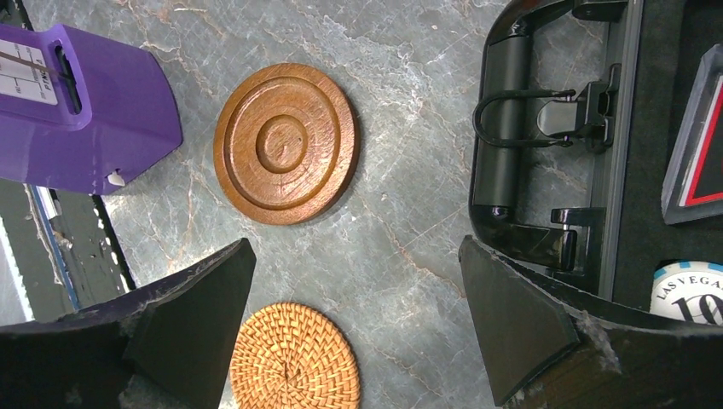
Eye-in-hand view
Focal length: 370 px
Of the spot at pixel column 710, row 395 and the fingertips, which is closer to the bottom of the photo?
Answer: the spot at pixel column 710, row 395
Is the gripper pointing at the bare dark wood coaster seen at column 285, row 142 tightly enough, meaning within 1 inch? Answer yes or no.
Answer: no
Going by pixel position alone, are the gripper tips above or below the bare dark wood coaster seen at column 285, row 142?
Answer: below
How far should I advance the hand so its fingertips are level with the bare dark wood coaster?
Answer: roughly 4 inches
